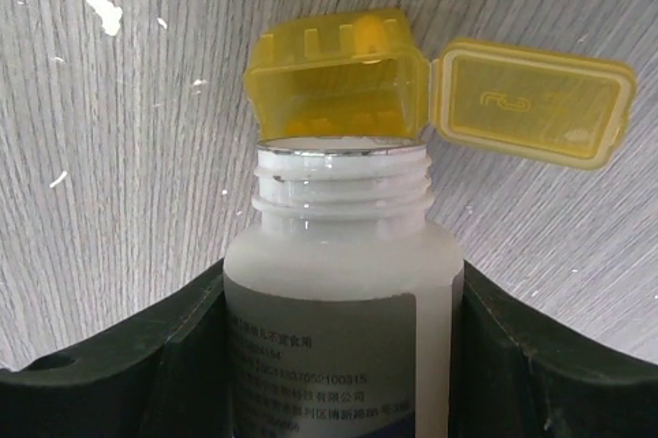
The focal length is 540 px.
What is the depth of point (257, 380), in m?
0.100
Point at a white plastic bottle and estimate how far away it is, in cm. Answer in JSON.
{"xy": [343, 284], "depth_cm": 9.2}
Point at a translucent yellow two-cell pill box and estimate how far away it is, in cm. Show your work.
Location: (343, 73)
Edges: (248, 66), (630, 102)
Size in the image = √((630 − 248)² + (102 − 66)²) = 384 px
Physical size ≈ 8.0 cm
Depth = focal length × physical size ÷ size in the image = 540 × 8.0 ÷ 384 = 11.2 cm
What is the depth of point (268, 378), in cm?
9.8
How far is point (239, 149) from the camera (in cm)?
16.2
